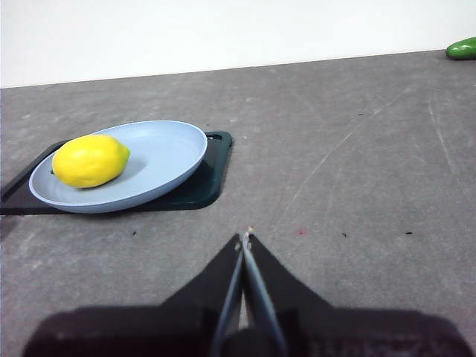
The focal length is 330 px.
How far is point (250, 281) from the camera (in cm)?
10.6
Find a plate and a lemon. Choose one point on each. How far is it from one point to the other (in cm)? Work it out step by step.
Plate: pixel (167, 149), depth ≈ 43.6 cm
Lemon: pixel (90, 160), depth ≈ 35.4 cm
Difference in the image plane ≈ 6.5 cm
Depth difference = 43.6 − 35.4 = 8.2 cm
Distance = √(difference in the image plane² + depth difference²) = √(6.5² + 8.2²) = 10.5 cm
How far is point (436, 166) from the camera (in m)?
0.358
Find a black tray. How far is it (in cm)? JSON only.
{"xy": [201, 190], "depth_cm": 36.3}
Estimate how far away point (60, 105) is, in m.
0.676
